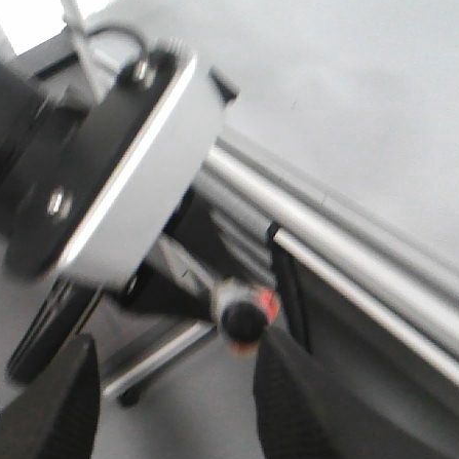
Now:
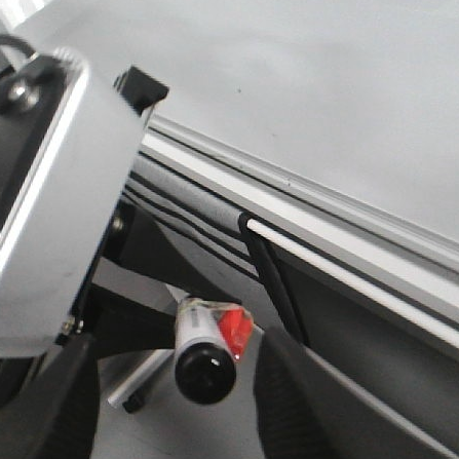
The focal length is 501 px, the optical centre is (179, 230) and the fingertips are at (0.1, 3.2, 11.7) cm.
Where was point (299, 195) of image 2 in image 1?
[329, 214]
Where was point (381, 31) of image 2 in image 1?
[435, 72]
